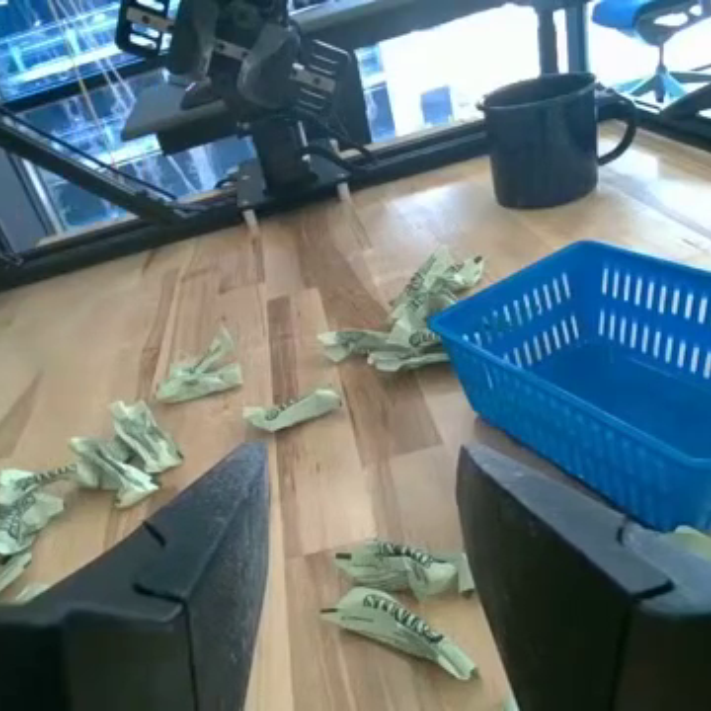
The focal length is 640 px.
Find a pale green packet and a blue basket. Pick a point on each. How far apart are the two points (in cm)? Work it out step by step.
Pale green packet: pixel (368, 613), depth ≈ 25.2 cm
Blue basket: pixel (670, 374), depth ≈ 32.5 cm
Difference across the image ≈ 18.5 cm
Depth difference = 32.5 − 25.2 = 7.3 cm
Straight-line distance = √(difference across the image² + depth difference²) = √(18.5² + 7.3²) = 19.9 cm
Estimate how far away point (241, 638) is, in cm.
8.3
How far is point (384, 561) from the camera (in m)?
0.27
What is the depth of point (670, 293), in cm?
32.0
